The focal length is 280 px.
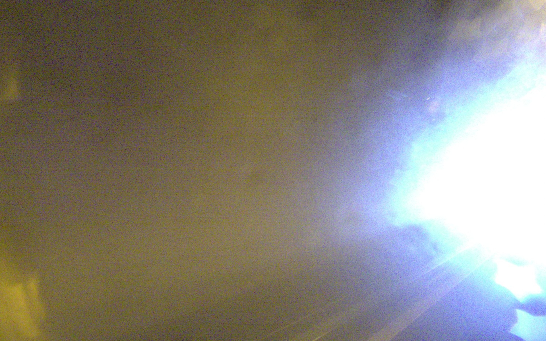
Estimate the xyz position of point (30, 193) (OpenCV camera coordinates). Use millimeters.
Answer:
(-1932, 207, 2288)

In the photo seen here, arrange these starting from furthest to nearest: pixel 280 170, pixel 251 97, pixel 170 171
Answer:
pixel 280 170, pixel 251 97, pixel 170 171

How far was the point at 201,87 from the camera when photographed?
3.31m

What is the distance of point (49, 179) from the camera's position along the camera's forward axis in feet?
7.80

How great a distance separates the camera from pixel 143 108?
2881mm

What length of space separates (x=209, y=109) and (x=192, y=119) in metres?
0.25

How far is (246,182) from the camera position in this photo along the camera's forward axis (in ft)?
12.1

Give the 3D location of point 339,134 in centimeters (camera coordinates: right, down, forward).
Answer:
(124, -56, 503)

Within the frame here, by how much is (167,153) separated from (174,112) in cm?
44

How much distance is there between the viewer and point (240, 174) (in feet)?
11.9

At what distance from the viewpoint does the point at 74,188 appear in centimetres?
248

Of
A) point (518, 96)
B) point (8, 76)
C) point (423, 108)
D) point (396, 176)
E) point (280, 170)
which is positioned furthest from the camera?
point (518, 96)

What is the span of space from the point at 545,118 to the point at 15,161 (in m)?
28.5

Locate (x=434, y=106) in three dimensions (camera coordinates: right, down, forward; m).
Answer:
(4.56, -1.62, 7.79)

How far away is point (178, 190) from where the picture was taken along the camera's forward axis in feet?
10.1

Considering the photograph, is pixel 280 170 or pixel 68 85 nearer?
pixel 68 85

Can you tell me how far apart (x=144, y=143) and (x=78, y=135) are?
22.3 inches

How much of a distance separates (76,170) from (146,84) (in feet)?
3.39

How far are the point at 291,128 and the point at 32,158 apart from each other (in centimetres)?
302

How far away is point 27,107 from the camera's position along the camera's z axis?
231 cm

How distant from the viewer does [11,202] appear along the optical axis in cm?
218

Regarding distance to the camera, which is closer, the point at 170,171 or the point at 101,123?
the point at 101,123
